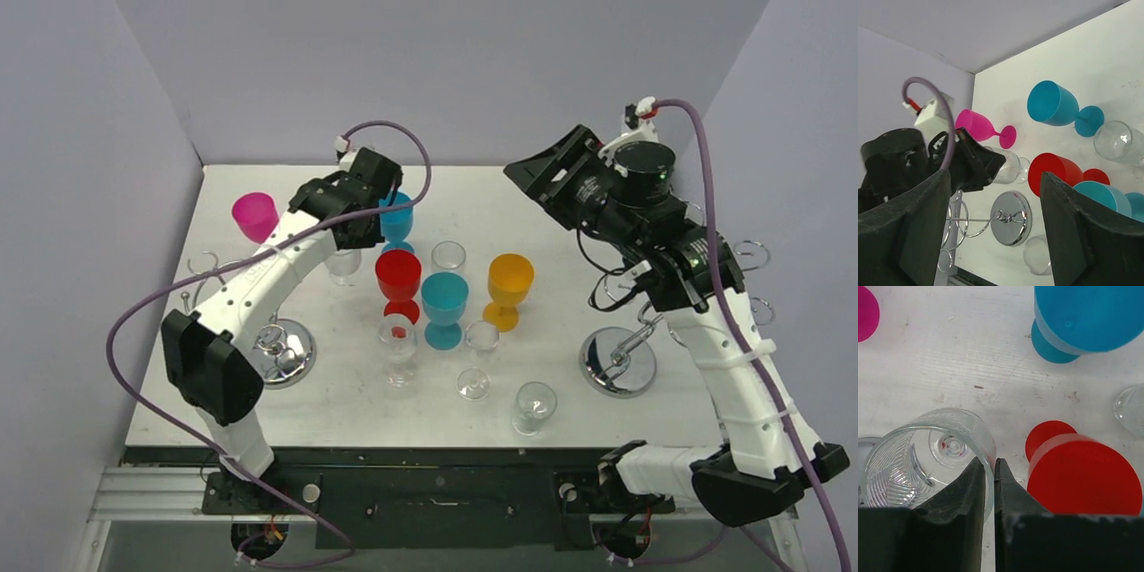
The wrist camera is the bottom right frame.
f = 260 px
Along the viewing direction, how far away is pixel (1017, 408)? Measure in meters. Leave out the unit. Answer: 0.350
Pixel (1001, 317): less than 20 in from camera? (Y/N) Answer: Y
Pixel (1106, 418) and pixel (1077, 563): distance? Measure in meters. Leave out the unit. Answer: 0.341
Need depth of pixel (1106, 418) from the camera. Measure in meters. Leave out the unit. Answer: 0.344
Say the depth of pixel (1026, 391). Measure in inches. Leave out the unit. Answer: 13.6
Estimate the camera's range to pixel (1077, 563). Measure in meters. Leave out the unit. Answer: 0.029
